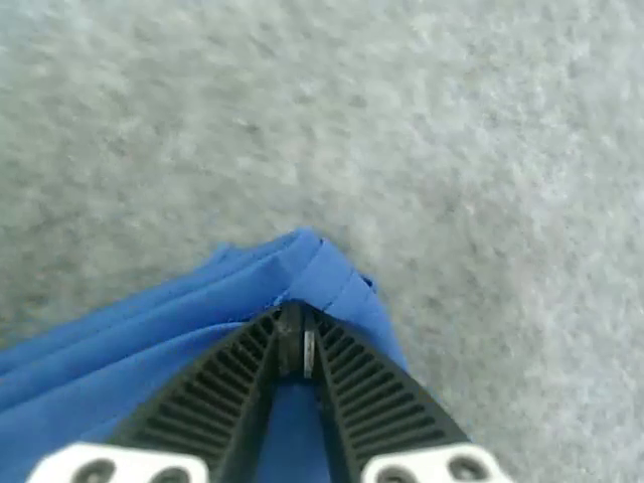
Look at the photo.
(1) What's the extra depth of the surface at (562,122) beyond the surface at (31,154), in cm? Round it.
Solution: 5
(2) depth from camera for the blue shirt at (102,352)
Report lengths in cm. Round it.
Solution: 11
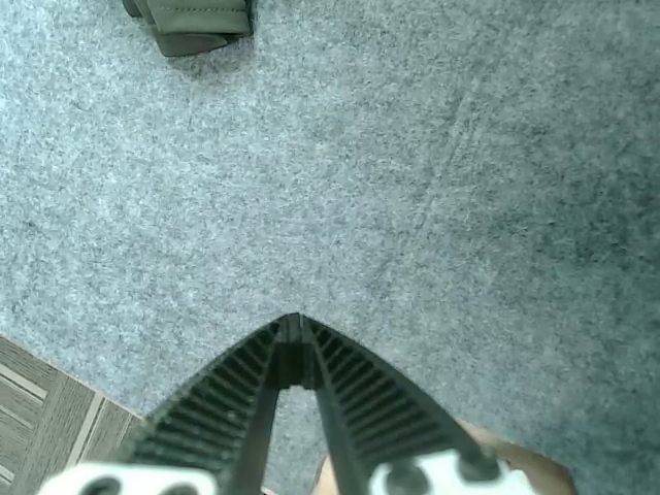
(3) What's the extra depth of the wood-pattern floor at (41,407) beyond the olive shirt at (191,21), in cm? Round it.
Solution: 85
(4) depth from camera for the surface at (261,141)
Report lengths in cm. Round it.
Solution: 27
